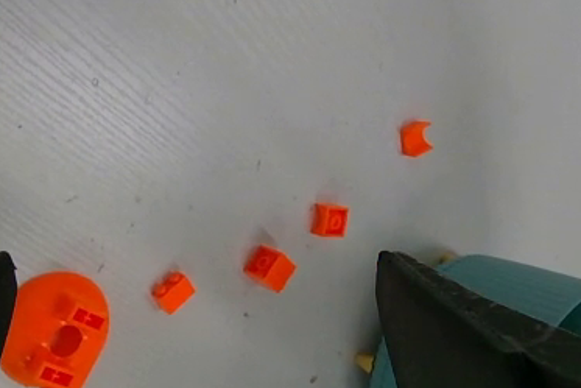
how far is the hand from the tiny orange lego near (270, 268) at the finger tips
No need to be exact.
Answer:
roughly 14 cm
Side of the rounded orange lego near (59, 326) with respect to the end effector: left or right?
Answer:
left
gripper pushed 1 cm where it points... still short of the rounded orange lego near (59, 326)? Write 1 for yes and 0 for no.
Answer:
1
